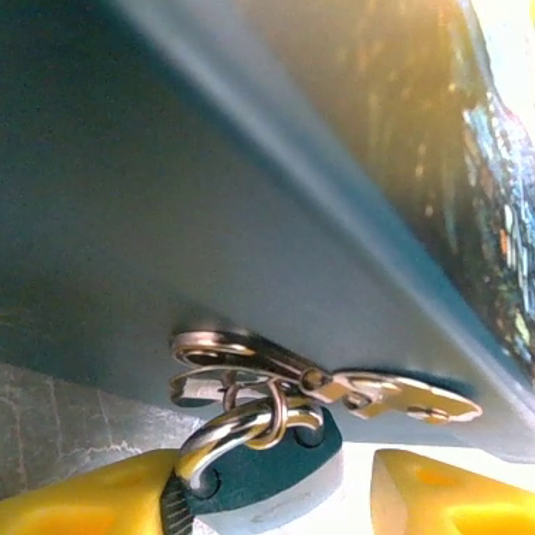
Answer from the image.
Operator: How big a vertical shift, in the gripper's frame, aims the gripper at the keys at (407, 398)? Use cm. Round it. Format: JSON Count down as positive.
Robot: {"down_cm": -2}
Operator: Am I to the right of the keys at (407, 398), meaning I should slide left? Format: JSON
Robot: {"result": false}
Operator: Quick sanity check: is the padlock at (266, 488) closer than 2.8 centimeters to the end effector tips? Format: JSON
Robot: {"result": true}
